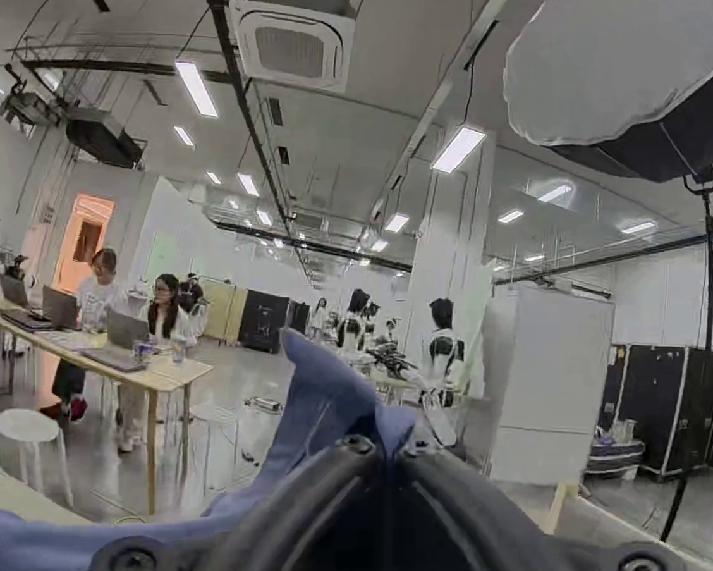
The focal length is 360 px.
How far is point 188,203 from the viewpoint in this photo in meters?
7.526

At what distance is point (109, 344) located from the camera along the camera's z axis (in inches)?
70.22

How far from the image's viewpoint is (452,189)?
19.406ft

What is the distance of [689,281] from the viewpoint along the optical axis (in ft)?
15.122

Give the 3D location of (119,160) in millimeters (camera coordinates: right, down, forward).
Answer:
(-4715, -2336, 5841)

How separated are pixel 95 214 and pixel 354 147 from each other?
564.5 cm

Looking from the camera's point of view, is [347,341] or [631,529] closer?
[631,529]

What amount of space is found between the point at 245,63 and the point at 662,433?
5521 mm

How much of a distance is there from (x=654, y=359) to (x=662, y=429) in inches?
31.21

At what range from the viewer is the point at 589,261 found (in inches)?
296.63

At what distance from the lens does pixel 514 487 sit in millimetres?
2582

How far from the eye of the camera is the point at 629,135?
55.5 centimetres

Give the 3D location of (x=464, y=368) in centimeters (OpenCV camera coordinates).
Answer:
(101.5, 80.3, 325.6)

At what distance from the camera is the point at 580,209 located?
6809 mm

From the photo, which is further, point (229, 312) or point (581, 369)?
point (229, 312)

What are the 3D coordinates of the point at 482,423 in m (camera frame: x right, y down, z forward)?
(1.125, 1.279, 3.012)

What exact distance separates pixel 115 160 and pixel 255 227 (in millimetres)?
3795

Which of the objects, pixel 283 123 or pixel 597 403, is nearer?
pixel 597 403

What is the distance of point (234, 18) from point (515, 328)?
11.338 feet

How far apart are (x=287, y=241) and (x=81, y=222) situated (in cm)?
475.0

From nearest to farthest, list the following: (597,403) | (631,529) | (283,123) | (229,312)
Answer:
1. (631,529)
2. (597,403)
3. (283,123)
4. (229,312)

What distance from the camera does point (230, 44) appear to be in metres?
3.037

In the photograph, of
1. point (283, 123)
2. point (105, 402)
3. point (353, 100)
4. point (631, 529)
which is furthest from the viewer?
point (283, 123)
